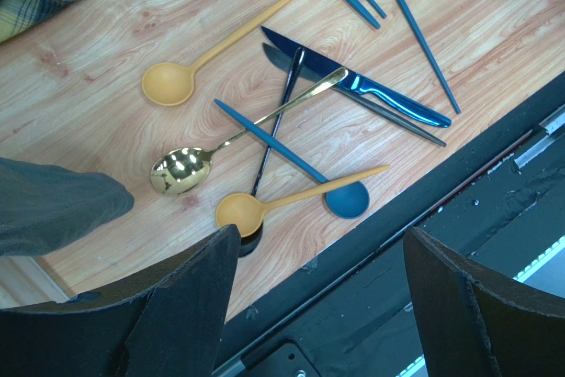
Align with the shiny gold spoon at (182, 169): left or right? I'd say left.
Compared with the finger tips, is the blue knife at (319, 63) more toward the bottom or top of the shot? The blue knife at (319, 63) is closer to the top edge than the finger tips.
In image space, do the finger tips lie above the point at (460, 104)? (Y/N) N.
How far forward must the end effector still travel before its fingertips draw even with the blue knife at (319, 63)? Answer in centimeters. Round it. Estimated 23cm.
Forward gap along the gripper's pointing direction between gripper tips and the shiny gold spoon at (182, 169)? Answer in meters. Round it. About 0.12m, forward only.
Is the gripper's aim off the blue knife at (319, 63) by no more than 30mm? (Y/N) N.
